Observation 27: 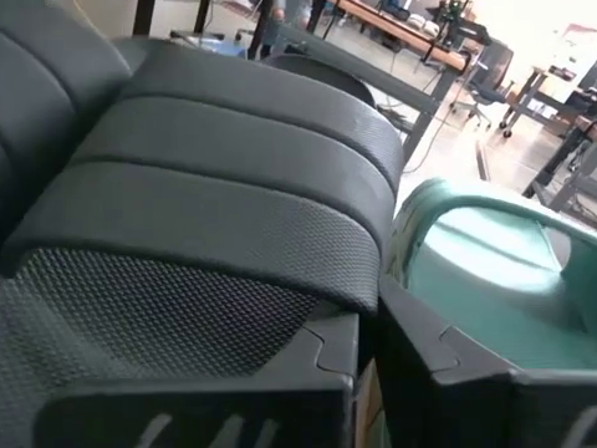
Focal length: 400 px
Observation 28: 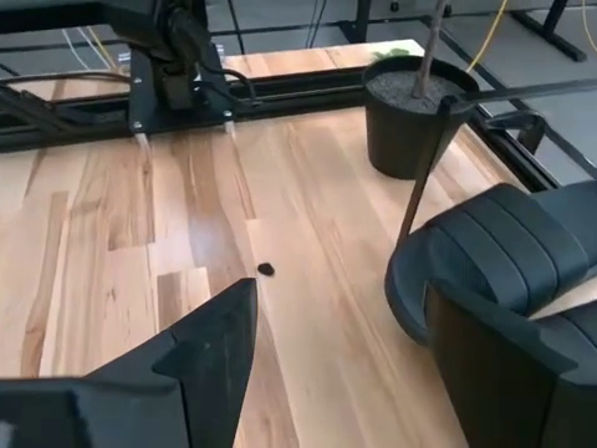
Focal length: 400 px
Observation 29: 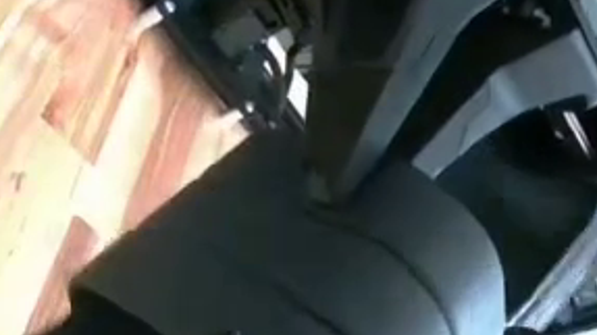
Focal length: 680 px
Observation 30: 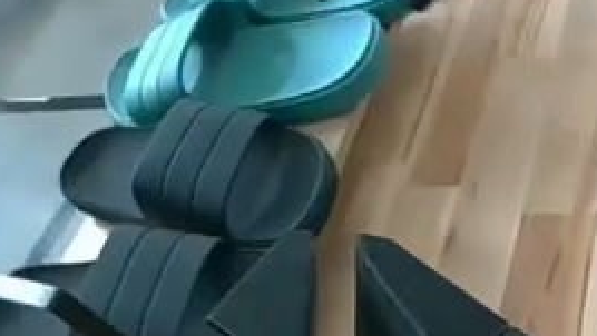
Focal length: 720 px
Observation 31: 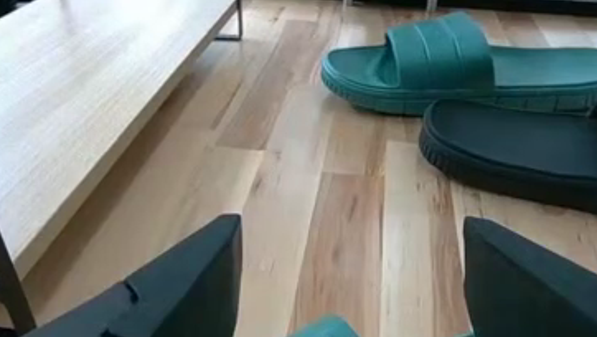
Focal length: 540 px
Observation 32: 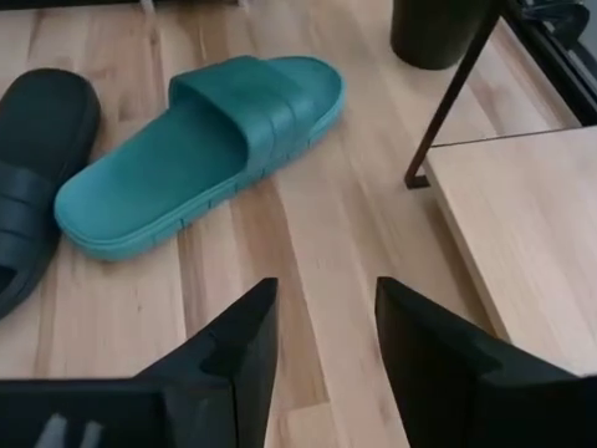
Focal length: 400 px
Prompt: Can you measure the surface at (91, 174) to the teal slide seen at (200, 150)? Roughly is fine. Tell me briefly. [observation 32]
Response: About 8 centimetres, straight-line.

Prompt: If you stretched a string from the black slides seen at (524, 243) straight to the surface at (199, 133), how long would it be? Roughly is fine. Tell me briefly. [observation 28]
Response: That's roughly 38 centimetres.

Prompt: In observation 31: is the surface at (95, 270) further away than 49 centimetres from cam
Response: No.

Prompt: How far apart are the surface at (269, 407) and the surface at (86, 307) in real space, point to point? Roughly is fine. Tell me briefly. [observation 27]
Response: I'd say 7 centimetres.

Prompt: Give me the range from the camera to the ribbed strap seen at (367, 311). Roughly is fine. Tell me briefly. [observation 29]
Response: It's roughly 15 centimetres from the lens.

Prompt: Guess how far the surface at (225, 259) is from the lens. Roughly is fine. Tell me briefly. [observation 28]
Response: Depth: 37 centimetres.

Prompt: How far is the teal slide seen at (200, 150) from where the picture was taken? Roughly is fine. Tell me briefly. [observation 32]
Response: 32 centimetres.

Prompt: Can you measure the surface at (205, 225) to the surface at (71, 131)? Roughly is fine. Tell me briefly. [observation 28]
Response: That's roughly 21 centimetres.

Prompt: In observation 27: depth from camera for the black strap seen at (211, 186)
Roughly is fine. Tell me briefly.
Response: The black strap seen at (211, 186) sits about 11 centimetres away.

